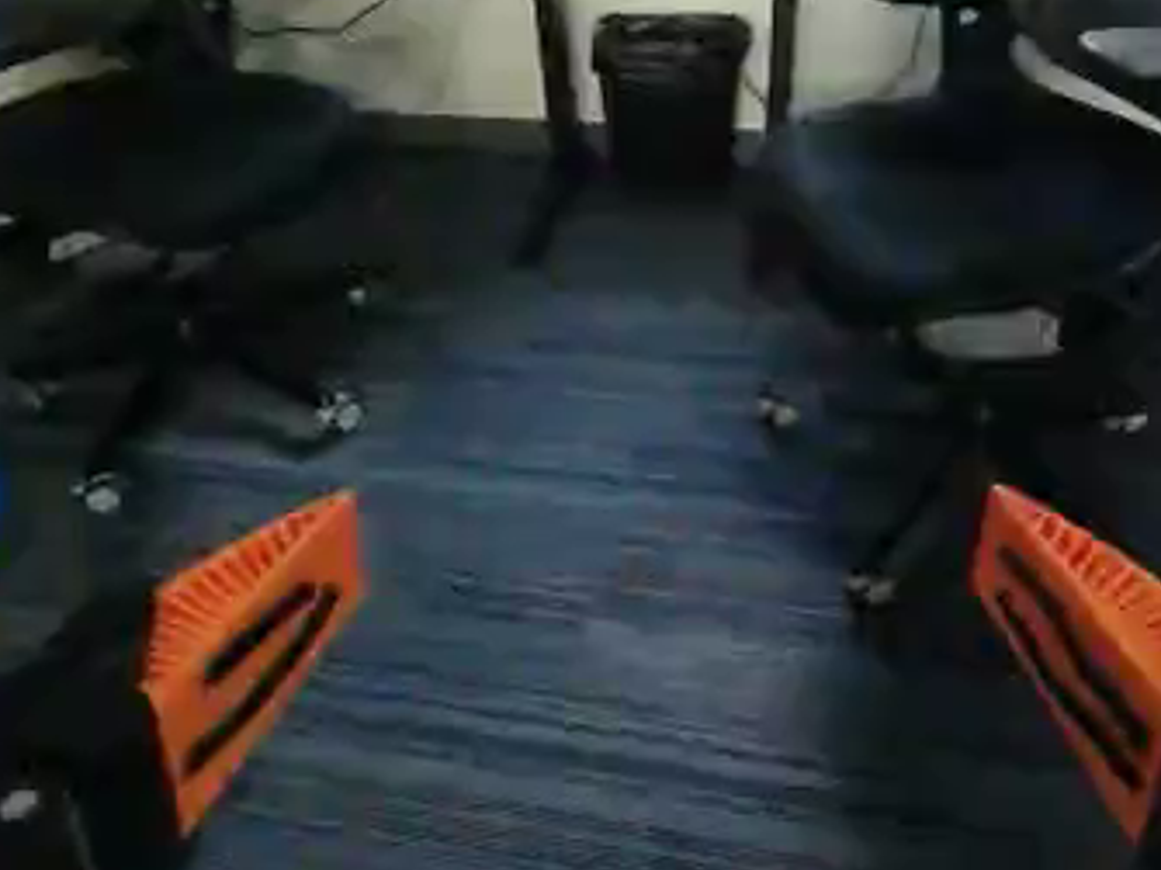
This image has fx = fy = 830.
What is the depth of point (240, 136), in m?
1.216
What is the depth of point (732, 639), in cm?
109.9
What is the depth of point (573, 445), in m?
1.399
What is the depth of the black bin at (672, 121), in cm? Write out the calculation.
Actual size ≈ 41.0 cm
Edges: (672, 15), (672, 188)
Size in pixels = 188 − 15 = 173 px
Depth = focal length × actual size / size in pixels = 830 × 41.0 / 173 = 196.7 cm
